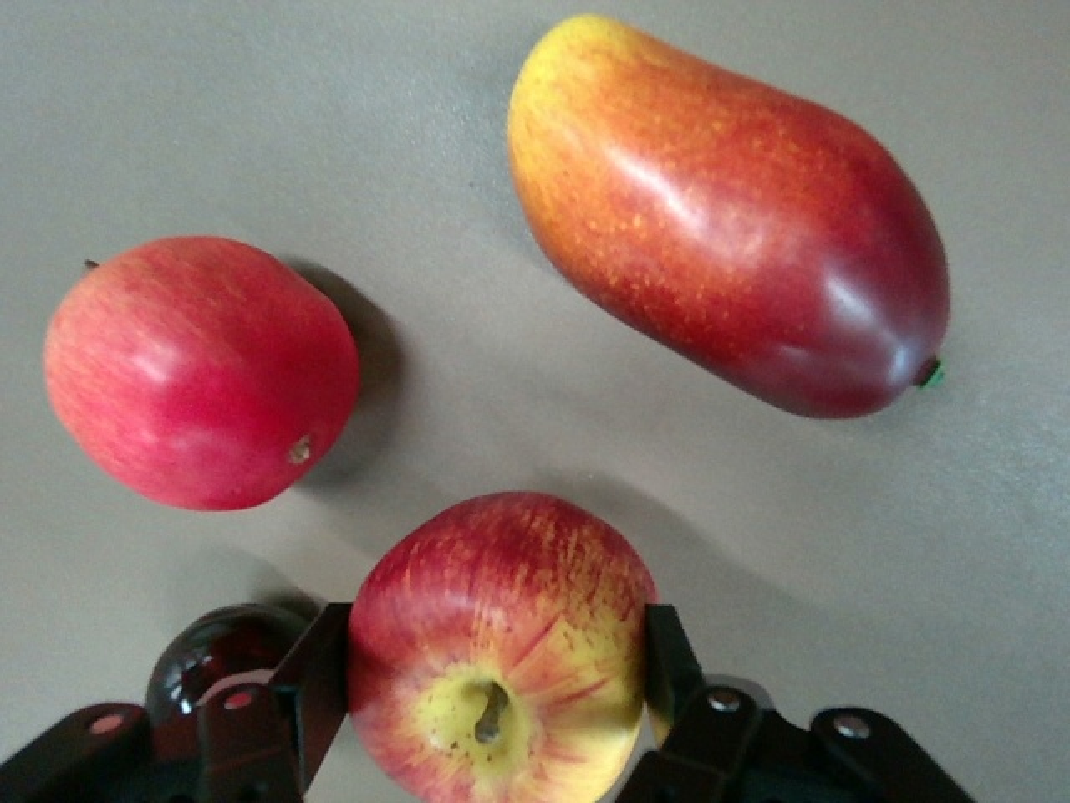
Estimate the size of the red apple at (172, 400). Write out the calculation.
Real size ≈ 7.2 cm
Edges: (112, 474), (284, 265)
Size in pixels = √((284 - 112)² + (474 - 265)²) = 271 px
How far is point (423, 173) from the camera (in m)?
0.20
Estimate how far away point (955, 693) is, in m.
0.20
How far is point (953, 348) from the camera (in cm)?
18.3
